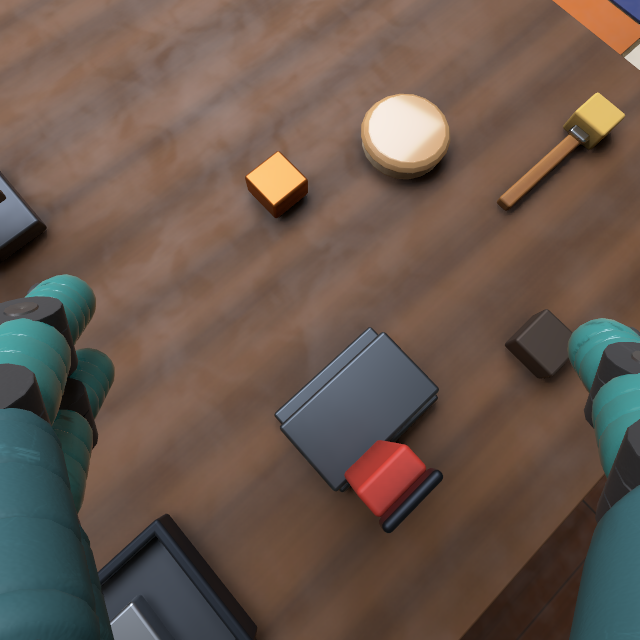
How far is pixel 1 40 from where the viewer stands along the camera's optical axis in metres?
0.327

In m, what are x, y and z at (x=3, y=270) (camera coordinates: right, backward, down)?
(-0.203, -0.286, -0.032)

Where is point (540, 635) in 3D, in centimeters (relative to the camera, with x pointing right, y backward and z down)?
(48.2, -97.1, 69.0)

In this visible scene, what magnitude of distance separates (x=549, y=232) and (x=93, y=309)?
0.287 m

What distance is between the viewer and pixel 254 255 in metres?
0.292

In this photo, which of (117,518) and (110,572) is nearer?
(110,572)

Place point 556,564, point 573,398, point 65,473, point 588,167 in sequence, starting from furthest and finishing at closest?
point 556,564, point 588,167, point 573,398, point 65,473

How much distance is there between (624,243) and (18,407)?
0.348 meters

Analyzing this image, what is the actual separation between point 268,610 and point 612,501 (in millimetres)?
223

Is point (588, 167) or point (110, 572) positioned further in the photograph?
point (588, 167)

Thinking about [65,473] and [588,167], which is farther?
[588,167]

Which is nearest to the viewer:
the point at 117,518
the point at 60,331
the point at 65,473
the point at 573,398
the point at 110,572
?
the point at 65,473

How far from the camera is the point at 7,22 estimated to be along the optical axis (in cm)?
33.1

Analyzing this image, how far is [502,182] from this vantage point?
1.013ft

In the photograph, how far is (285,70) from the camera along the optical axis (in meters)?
0.326

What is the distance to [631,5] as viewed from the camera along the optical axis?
1.350 meters

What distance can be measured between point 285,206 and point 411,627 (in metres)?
0.258

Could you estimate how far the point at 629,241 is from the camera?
0.300 meters

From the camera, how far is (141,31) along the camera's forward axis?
1.087ft

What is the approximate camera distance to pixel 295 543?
0.252m

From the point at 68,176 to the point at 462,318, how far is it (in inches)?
11.03

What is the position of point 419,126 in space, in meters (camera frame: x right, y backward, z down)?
(0.067, -0.298, -0.130)

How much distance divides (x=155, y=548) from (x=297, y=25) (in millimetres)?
367
